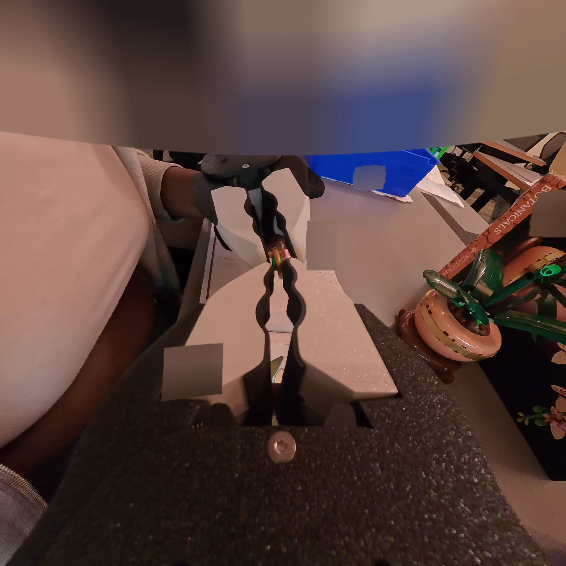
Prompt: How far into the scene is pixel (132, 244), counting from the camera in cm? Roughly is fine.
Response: About 20 cm

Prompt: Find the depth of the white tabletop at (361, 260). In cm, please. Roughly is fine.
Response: About 38 cm

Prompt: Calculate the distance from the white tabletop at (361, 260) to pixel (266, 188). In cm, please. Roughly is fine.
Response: About 25 cm

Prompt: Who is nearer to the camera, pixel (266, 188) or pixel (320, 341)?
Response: Pixel (320, 341)

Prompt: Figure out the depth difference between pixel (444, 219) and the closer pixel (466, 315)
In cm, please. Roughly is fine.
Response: About 37 cm

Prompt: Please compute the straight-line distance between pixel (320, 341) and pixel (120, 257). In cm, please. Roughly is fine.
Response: About 18 cm

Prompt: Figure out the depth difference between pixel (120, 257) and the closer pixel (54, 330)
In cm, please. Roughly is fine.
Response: About 6 cm

